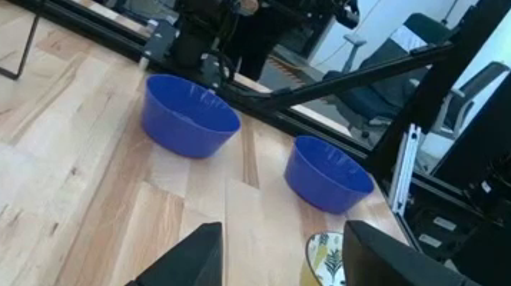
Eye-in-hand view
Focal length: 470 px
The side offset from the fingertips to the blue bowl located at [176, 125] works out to 8 cm to the left.
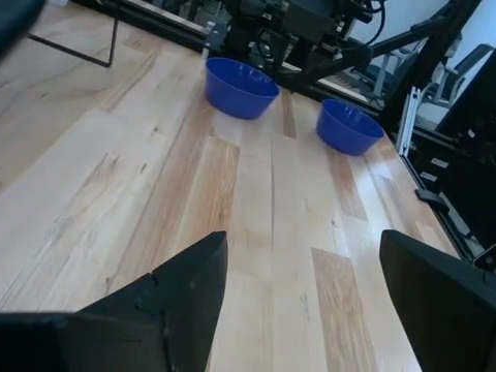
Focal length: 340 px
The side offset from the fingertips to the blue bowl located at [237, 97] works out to 7 cm to the left.
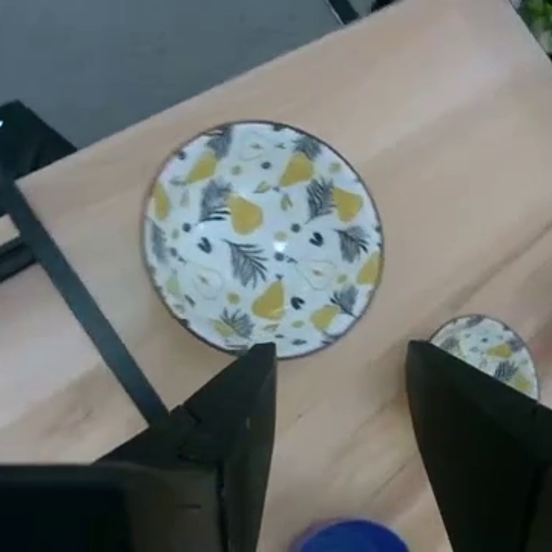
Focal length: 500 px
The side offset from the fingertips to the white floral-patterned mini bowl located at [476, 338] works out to 15 cm to the right.
